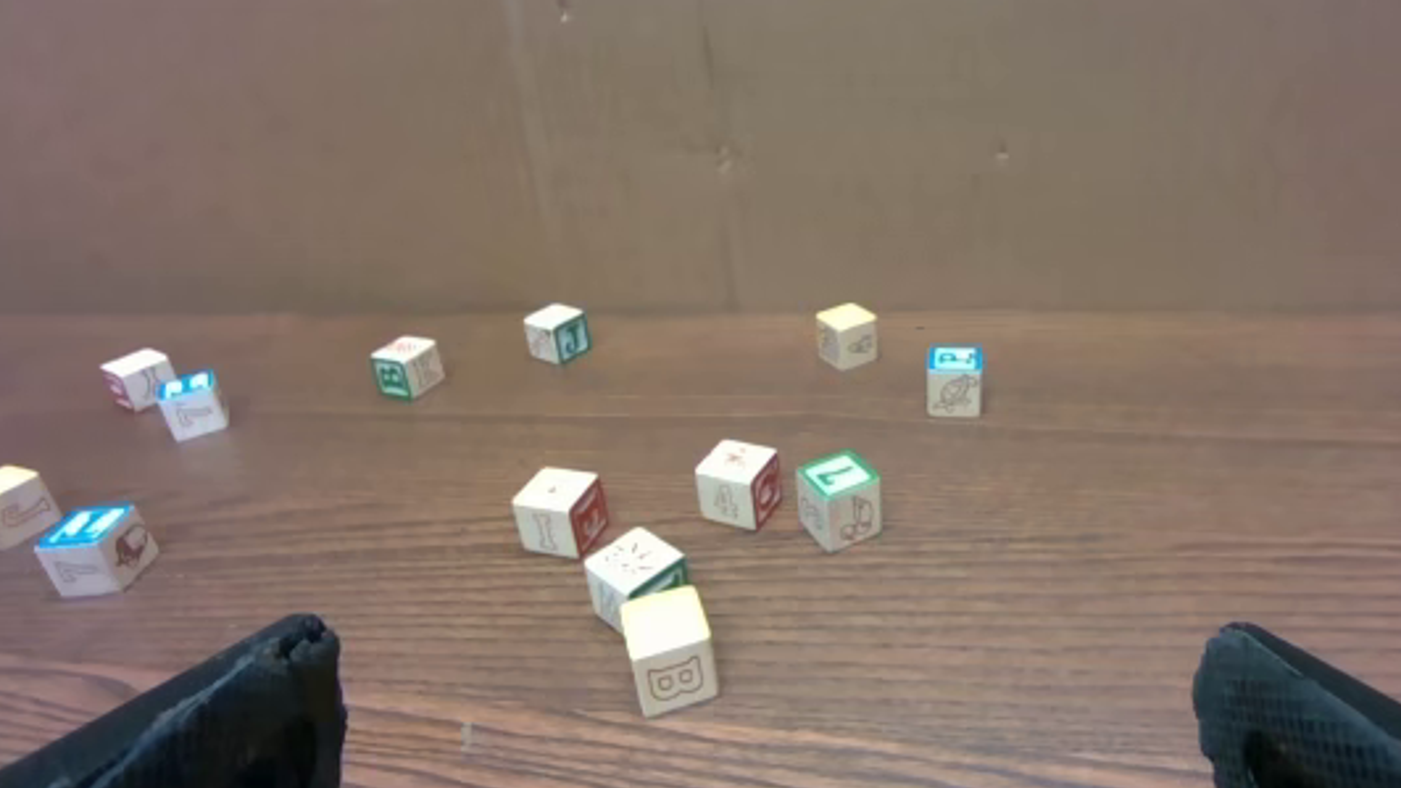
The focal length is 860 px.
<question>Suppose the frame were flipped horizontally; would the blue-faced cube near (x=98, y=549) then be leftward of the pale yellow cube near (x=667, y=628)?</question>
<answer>no</answer>
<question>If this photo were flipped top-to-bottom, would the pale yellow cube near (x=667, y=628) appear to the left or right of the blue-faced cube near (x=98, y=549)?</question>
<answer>right</answer>
